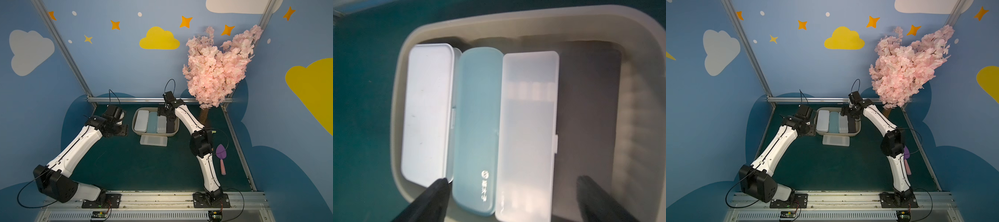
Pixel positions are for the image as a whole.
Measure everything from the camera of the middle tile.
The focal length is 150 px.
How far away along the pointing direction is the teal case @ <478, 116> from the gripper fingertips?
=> Close to 11.4 cm.
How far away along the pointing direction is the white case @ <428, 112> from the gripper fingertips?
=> Close to 12.9 cm.
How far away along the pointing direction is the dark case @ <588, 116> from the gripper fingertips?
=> Close to 8.9 cm.
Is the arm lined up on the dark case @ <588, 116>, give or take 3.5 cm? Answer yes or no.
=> No
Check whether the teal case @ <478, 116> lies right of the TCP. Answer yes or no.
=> No
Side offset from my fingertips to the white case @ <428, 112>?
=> 12.3 cm to the left, roughly.
